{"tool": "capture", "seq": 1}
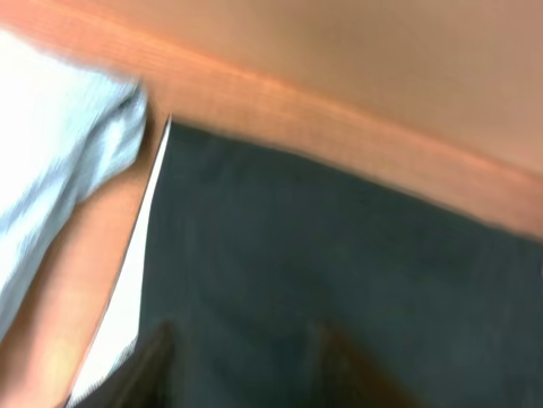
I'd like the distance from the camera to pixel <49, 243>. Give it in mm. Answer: Approximately 281 mm
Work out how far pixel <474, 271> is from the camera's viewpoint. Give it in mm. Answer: Approximately 444 mm
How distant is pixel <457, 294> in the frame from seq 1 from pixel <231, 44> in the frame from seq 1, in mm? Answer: Approximately 362 mm
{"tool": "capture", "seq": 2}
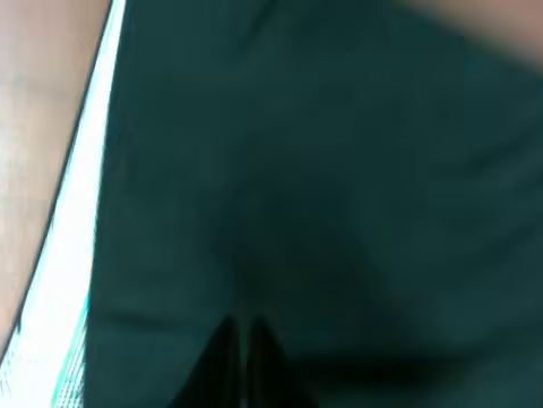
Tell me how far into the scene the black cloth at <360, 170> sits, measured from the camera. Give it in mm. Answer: Approximately 179 mm
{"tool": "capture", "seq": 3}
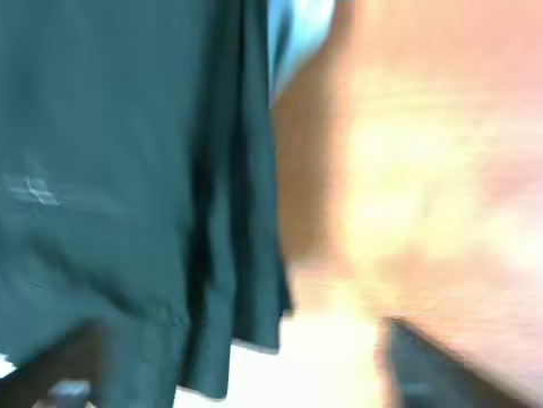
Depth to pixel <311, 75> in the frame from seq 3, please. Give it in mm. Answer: Approximately 217 mm
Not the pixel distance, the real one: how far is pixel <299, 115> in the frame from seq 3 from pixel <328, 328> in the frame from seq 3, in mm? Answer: Approximately 132 mm
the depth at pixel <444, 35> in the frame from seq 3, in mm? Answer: Approximately 204 mm
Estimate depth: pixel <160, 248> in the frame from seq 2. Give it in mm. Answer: Approximately 141 mm
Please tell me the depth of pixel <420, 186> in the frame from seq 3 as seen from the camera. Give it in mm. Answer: Approximately 215 mm
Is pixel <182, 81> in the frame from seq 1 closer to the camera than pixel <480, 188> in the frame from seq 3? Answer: No
